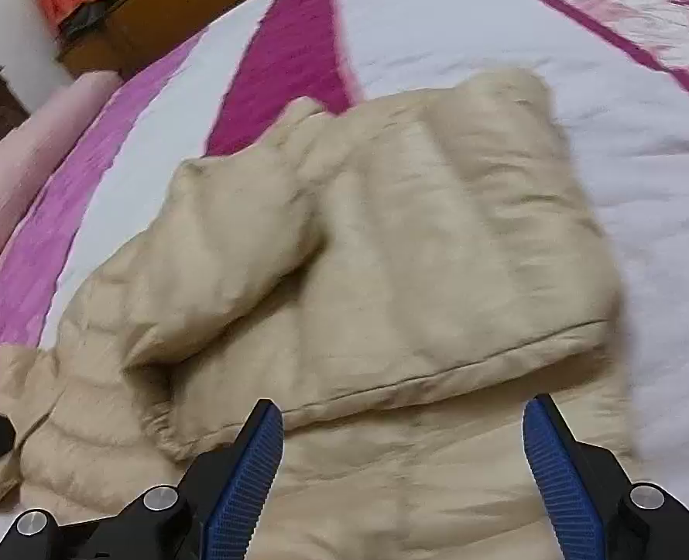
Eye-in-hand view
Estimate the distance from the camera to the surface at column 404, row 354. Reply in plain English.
From where the picture was taken, the surface at column 404, row 354 is about 179 millimeters away.
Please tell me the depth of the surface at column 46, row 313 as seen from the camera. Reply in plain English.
The surface at column 46, row 313 is at a depth of 527 millimeters.
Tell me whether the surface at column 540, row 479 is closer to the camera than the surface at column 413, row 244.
yes
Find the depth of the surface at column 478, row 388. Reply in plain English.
The distance between the lens and the surface at column 478, row 388 is 161 millimeters.
